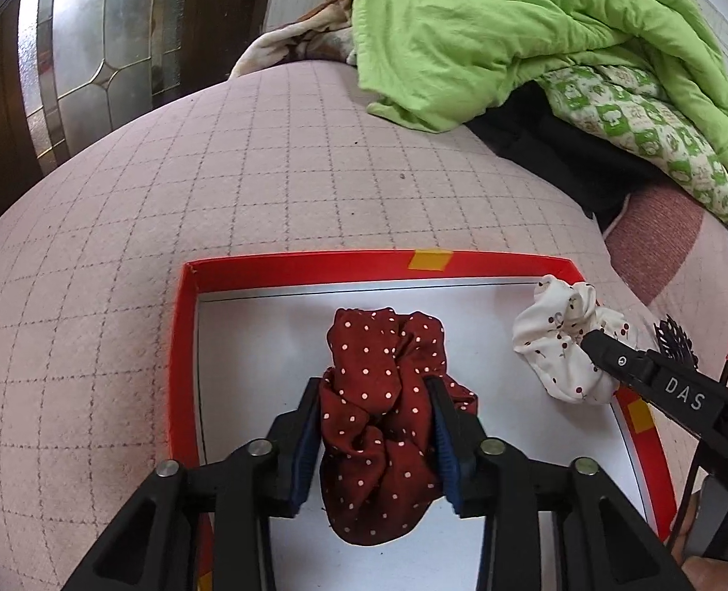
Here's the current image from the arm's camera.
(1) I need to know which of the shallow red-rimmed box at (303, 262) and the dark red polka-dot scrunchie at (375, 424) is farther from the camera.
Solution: shallow red-rimmed box
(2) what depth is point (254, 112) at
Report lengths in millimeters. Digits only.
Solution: 262
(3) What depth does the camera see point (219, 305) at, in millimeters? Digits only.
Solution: 145
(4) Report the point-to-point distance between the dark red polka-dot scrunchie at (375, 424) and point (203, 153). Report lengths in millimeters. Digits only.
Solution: 240
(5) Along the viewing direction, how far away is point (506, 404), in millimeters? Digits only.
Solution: 153
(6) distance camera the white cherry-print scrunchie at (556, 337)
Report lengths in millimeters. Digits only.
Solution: 156
